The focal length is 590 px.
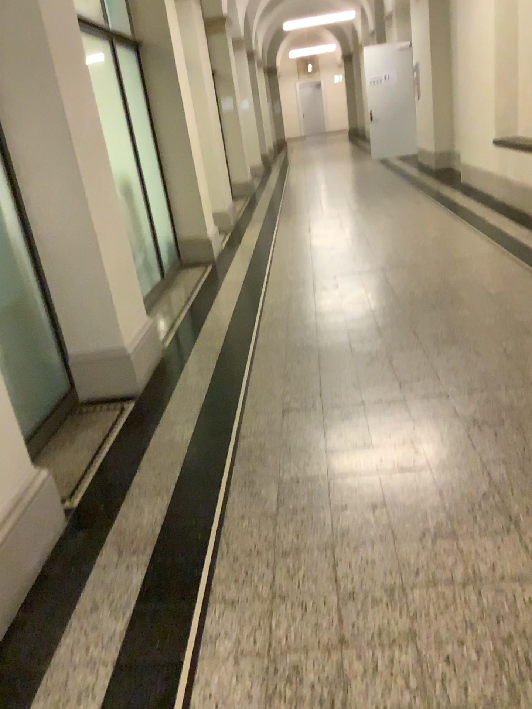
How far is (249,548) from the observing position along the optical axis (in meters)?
2.09

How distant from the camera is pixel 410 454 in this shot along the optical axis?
2506mm

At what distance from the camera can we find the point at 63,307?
3.26 metres

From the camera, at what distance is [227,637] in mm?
1736

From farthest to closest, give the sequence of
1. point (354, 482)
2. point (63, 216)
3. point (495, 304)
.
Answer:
point (495, 304) → point (63, 216) → point (354, 482)

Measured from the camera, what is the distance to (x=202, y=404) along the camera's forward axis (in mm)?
3262

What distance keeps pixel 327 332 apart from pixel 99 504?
209cm

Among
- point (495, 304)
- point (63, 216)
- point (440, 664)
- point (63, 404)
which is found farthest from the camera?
point (495, 304)

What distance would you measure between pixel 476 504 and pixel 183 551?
1.08 metres

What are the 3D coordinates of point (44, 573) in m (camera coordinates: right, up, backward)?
(-0.79, -0.82, -2.12)

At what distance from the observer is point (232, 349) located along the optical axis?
4020mm

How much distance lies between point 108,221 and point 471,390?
7.16 ft

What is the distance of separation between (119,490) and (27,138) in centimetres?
179

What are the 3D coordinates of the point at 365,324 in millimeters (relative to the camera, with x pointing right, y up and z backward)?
(709, 160, -4125)

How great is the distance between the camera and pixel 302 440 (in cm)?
274

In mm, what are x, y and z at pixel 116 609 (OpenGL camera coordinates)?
(-483, -855, -1912)

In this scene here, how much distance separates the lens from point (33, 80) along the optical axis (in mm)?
2830

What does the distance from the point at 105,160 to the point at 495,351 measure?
2.51 metres

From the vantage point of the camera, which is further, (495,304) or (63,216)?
(495,304)

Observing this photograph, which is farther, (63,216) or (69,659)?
(63,216)

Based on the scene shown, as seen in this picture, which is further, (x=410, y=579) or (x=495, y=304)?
(x=495, y=304)

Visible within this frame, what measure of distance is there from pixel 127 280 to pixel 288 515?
1.90 metres

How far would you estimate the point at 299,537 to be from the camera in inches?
83.0
